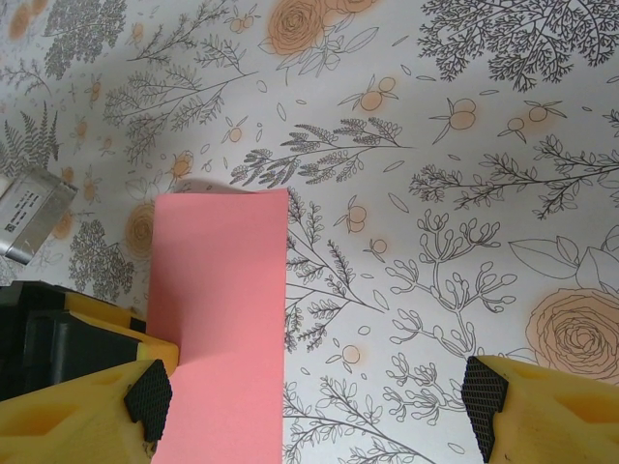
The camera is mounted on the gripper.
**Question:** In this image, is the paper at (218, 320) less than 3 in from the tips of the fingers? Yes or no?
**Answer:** No

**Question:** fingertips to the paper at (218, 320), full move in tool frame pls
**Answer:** Left by 2.2 in, down by 2.7 in, forward by 4.3 in

